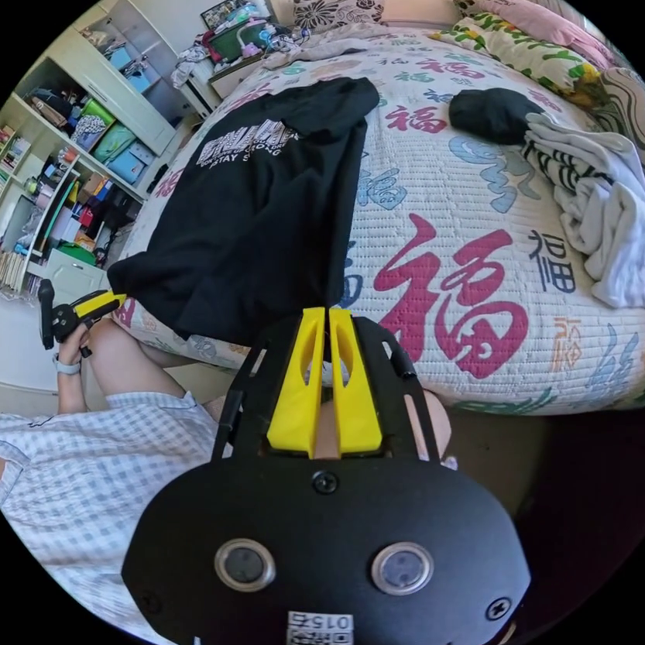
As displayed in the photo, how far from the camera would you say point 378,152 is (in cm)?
30.2

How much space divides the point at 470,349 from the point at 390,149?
0.346 metres

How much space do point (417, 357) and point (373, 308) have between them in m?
0.079

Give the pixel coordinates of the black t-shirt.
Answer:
(259, 210)

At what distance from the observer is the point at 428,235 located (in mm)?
253

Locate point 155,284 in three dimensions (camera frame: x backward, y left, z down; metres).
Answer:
(-0.357, 0.332, -0.072)

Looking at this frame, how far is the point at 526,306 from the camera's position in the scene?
0.198 metres

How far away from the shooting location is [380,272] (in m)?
0.264

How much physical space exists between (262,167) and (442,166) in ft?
1.079

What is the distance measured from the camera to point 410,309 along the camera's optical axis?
0.800 ft

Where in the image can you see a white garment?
[598,216]

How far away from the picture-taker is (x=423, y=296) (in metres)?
0.242

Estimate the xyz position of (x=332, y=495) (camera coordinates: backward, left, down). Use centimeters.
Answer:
(-4.3, -0.2, 4.2)

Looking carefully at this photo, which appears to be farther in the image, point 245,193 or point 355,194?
point 245,193

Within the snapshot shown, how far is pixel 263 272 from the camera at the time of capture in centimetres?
29.3

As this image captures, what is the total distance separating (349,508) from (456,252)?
0.948 feet

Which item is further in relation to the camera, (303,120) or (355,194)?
(303,120)

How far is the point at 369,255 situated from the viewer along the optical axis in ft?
0.900

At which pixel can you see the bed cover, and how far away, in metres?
(451, 286), 0.234 metres

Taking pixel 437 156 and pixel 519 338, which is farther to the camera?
pixel 437 156
